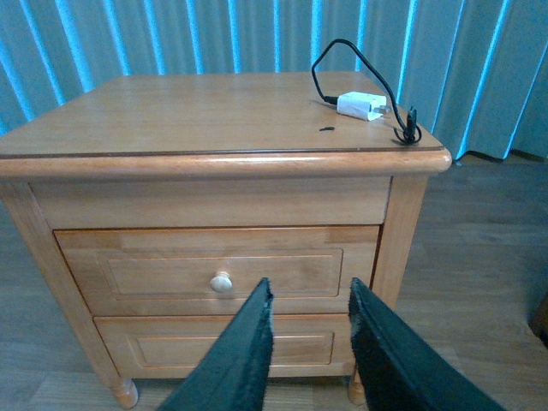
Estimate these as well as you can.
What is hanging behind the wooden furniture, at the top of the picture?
Curtain

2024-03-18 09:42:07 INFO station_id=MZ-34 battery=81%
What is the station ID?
The station ID is MZ-34.

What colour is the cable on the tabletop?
The cable is black.

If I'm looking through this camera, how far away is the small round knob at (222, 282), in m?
0.402 m

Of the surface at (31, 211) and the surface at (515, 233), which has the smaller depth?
The surface at (31, 211)

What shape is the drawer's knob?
The knob is round.

